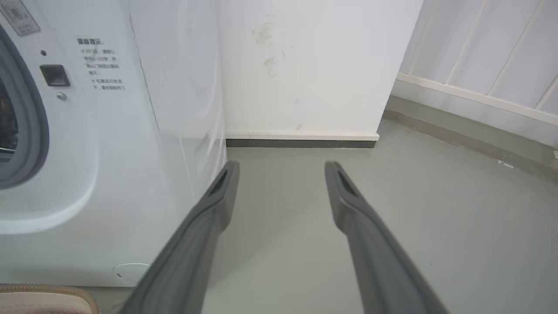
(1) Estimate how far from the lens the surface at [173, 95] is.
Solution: 28.8 cm
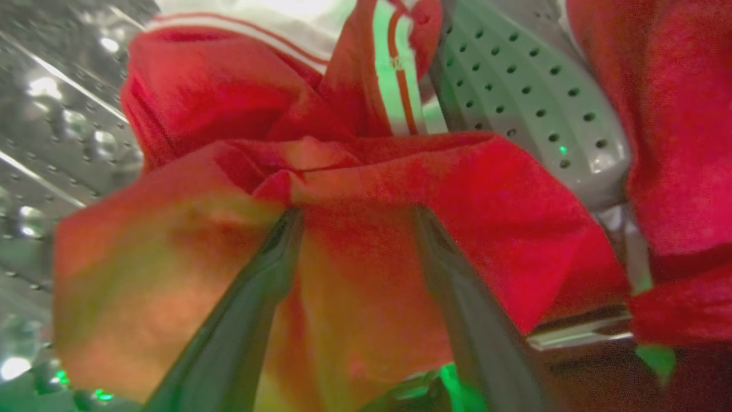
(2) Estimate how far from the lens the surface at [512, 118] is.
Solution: 14.4 cm
